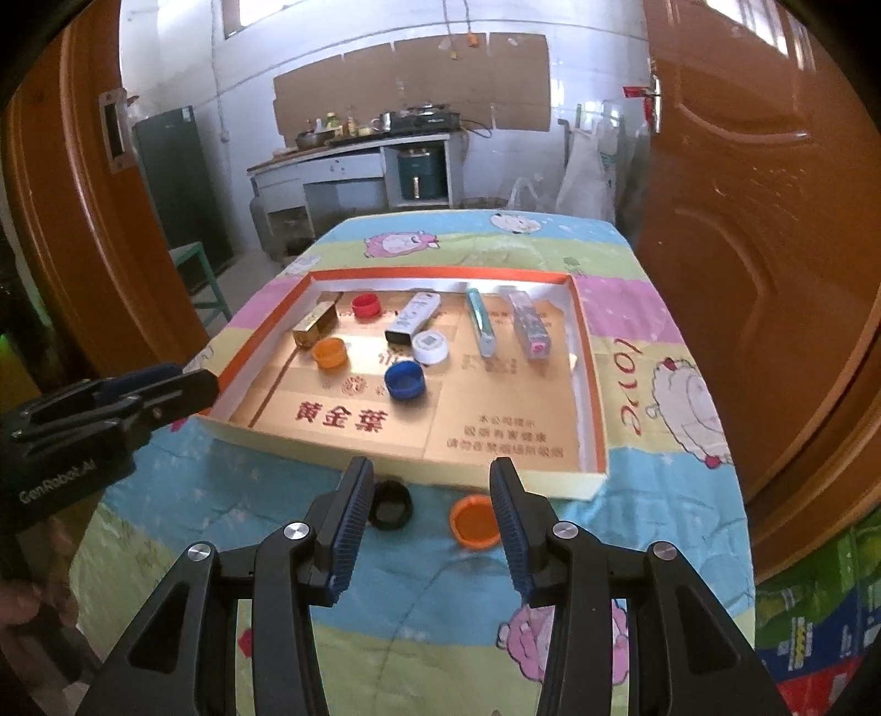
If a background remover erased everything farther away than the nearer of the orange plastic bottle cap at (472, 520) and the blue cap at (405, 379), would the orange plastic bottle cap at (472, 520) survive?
yes

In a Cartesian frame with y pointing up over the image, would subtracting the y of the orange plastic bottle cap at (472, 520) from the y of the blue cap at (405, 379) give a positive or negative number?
positive

